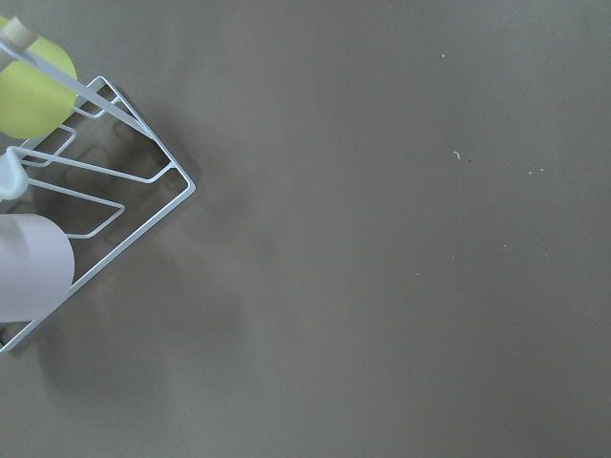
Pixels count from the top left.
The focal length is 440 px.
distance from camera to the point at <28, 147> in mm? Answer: 401
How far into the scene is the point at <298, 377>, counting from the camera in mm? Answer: 376
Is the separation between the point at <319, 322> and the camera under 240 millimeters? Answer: no
